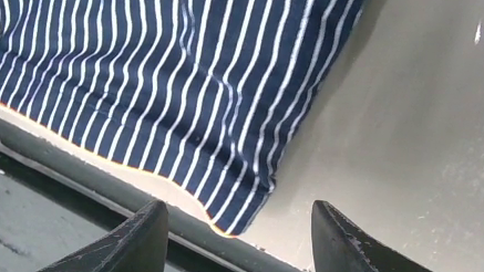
(1) Please estimate the fingertips' distance from the cloth located at (177,14). Measure in centimeters. Format: JSON
Solution: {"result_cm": 7.4}
